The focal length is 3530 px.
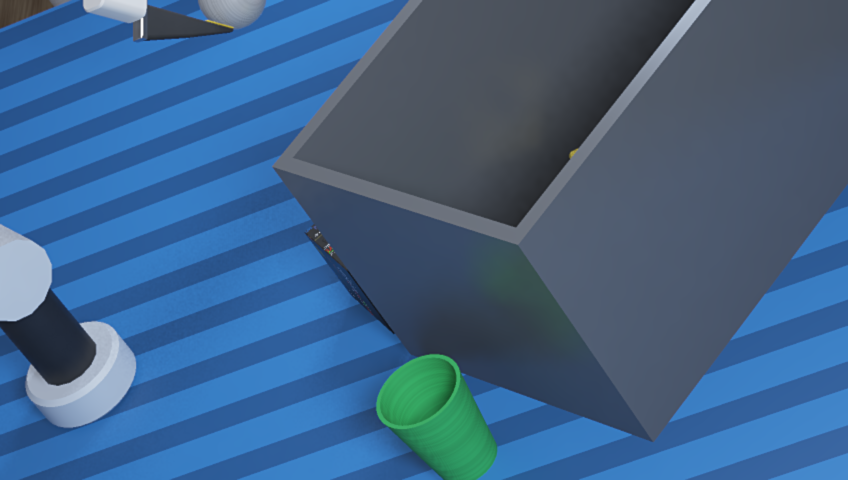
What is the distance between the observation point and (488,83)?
2.673 m

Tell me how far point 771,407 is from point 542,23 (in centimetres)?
38.8

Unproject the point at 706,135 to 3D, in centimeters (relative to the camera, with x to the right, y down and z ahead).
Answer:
(19.8, -7.3, 247.8)

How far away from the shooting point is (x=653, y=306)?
97.65 inches

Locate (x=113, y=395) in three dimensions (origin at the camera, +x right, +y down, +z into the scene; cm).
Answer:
(-24.7, 12.4, 281.3)

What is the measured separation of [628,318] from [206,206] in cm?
58.1

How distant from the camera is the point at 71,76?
3.161 m

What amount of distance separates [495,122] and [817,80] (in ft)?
0.887

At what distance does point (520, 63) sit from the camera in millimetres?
2691

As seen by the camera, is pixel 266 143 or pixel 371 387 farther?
pixel 266 143

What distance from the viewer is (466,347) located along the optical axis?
2604 mm

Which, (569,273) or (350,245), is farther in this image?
(350,245)

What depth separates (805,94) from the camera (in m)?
2.540

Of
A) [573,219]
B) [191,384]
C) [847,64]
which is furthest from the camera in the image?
[191,384]

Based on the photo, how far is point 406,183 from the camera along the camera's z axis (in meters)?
2.638

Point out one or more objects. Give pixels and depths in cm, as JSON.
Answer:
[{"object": "cup", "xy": [438, 417], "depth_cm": 251.5}]

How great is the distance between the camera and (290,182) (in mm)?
2562

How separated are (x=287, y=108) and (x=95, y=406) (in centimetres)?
33.0
